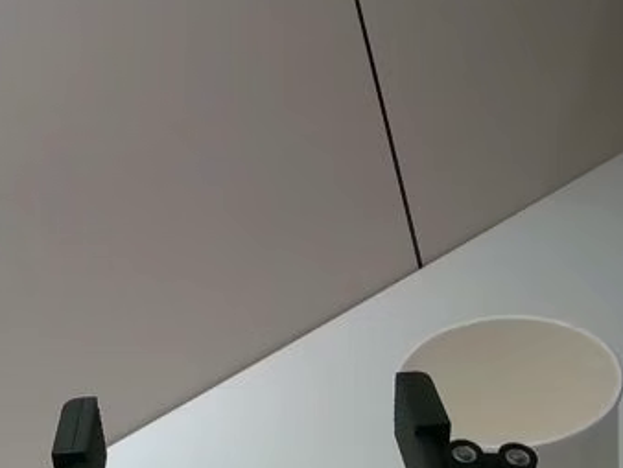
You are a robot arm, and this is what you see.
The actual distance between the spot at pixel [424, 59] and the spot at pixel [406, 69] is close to 2.1 centimetres.
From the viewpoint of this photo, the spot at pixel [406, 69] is 59.1 centimetres away.
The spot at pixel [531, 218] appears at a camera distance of 68.2 centimetres.
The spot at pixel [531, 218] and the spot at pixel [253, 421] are 32.8 centimetres apart.
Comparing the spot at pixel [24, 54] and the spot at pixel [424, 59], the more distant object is the spot at pixel [424, 59].
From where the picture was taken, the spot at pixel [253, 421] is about 50.4 centimetres away.
